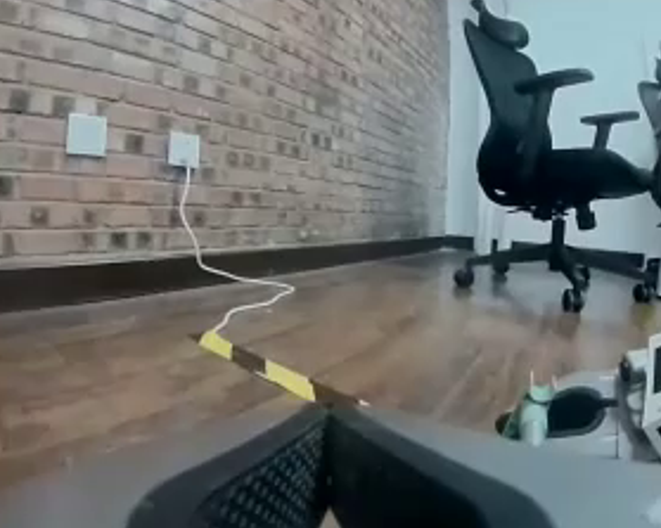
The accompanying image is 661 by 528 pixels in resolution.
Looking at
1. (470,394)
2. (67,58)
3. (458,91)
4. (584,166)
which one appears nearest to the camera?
(470,394)

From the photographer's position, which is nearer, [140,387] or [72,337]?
[140,387]

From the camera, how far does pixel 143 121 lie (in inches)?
29.82

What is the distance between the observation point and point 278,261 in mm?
1185

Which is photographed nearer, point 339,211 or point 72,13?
point 72,13

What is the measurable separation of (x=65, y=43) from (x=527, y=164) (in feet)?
4.232

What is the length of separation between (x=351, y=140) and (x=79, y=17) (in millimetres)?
1086

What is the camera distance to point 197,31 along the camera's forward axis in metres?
0.816

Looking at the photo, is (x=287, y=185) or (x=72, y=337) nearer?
(x=72, y=337)

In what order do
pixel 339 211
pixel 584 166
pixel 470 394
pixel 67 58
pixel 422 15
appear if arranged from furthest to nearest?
1. pixel 422 15
2. pixel 339 211
3. pixel 584 166
4. pixel 67 58
5. pixel 470 394

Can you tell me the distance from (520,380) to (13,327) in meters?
0.858

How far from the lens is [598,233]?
1.902 metres

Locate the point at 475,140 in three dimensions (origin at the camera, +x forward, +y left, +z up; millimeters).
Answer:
(2271, -1003, 834)

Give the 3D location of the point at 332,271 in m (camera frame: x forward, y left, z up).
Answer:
(1.371, -0.009, -0.028)

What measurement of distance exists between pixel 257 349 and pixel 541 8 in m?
2.565

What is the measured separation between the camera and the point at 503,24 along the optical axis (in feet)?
4.086

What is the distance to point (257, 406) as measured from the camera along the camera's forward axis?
1.363 ft

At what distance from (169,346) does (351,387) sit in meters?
0.304

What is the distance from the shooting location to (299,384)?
0.475 m

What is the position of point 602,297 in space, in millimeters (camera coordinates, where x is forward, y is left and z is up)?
(1065, -931, -132)

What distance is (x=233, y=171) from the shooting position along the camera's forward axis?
3.267ft

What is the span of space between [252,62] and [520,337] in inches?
40.94

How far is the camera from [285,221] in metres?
1.201
